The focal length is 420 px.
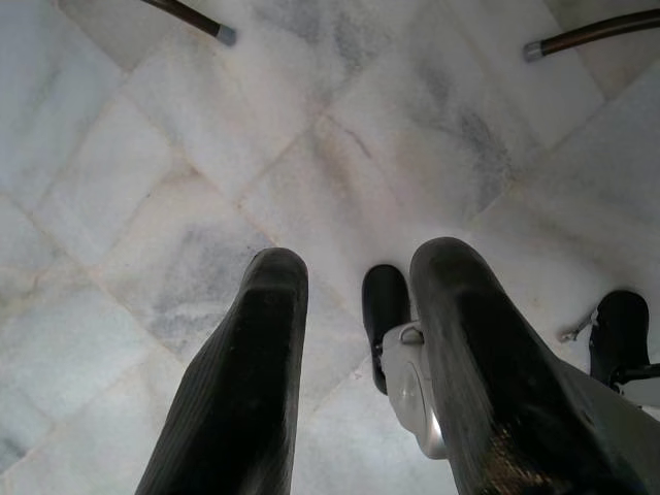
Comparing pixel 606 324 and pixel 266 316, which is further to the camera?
pixel 606 324

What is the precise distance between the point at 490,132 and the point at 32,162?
0.748 meters

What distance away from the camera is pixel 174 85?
0.681 meters

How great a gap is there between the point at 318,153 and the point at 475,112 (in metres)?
0.249

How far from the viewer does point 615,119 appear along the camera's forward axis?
2.044 feet

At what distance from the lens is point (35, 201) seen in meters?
0.712

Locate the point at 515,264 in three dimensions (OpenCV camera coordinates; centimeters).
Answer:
(28.3, 2.3, 63.9)

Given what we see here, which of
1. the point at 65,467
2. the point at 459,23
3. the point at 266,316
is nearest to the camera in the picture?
the point at 266,316

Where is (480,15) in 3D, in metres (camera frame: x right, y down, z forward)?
(0.231, -0.357, 0.638)

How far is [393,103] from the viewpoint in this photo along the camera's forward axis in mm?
651

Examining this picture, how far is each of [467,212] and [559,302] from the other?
0.193 m

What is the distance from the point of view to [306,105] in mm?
663

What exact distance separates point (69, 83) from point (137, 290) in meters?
0.363

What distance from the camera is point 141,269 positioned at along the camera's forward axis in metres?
0.695

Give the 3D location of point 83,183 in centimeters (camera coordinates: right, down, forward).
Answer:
(-40.9, -11.1, 70.1)

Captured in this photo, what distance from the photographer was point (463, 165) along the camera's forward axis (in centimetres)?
64.3

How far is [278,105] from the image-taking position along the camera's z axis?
667 mm

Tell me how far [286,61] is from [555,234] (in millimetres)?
494

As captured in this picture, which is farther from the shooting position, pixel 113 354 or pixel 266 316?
pixel 113 354

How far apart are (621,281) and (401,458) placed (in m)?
0.429

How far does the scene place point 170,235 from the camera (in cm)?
68.8

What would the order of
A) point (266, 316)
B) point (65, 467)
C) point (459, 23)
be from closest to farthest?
point (266, 316) → point (459, 23) → point (65, 467)
